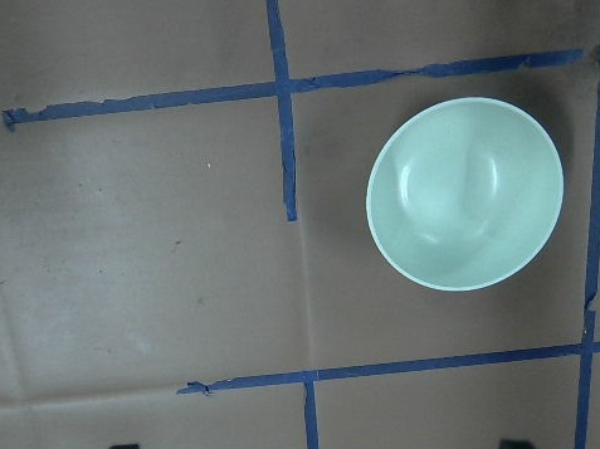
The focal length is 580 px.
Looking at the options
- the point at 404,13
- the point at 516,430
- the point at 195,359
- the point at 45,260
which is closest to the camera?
the point at 404,13

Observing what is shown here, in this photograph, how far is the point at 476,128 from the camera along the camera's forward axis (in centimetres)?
42.9

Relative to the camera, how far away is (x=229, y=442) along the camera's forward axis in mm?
506

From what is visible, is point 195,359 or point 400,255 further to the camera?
point 195,359

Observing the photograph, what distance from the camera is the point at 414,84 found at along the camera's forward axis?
0.44 m

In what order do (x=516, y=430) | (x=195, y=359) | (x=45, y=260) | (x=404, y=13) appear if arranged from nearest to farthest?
(x=404, y=13), (x=45, y=260), (x=195, y=359), (x=516, y=430)

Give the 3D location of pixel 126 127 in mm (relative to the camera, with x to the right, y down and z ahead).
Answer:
(-129, -72, 431)

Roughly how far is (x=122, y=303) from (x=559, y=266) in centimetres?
35.6

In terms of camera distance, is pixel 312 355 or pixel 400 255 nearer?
pixel 400 255

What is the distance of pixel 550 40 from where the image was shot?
0.43 metres

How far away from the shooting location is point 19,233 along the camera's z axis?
447 mm

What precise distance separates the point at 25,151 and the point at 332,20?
0.808 feet

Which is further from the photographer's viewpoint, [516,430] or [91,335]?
[516,430]

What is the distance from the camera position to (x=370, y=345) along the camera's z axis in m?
0.49

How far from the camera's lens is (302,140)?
0.44 m

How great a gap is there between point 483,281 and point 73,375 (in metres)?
0.34

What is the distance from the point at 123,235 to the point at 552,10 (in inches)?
14.14

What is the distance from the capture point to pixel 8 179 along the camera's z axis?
1.428ft

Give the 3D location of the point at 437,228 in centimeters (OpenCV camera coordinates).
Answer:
(10.6, 0.3, 45.6)

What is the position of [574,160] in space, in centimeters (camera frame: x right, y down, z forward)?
(21.1, -4.9, 45.8)

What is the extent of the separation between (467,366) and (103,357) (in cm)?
30.8

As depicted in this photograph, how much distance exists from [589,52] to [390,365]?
0.940 feet

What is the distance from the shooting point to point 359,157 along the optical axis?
448mm
